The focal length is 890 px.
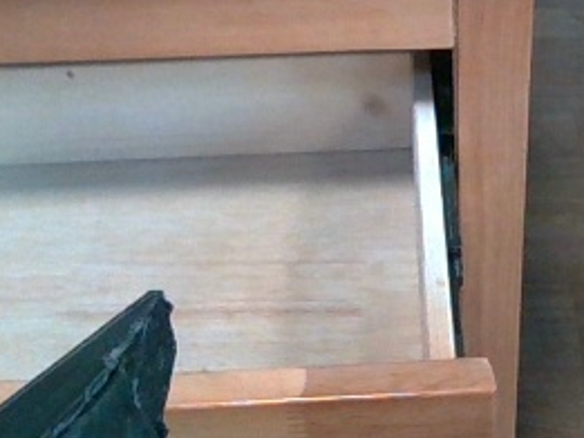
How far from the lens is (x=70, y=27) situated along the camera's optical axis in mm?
432

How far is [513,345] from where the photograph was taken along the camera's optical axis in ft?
1.788

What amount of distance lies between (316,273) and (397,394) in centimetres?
20.0

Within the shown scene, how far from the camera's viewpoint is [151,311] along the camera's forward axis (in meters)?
0.102

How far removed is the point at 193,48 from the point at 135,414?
1.155 ft

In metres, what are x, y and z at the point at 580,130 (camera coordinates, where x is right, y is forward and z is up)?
(0.362, 1.078, 0.109)

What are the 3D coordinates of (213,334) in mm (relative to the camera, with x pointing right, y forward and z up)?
(-35, 443, -53)

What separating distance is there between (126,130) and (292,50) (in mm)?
157

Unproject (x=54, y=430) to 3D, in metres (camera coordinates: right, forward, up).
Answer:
(-0.020, 0.085, -0.018)

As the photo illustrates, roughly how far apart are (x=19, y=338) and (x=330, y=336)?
0.148 m

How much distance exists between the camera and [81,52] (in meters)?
0.441

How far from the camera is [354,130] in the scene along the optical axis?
21.04 inches

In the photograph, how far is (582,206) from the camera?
0.955 metres

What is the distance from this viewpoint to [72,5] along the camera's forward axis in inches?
16.74

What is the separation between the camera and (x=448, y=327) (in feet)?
1.115

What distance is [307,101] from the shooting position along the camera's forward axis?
0.524 metres
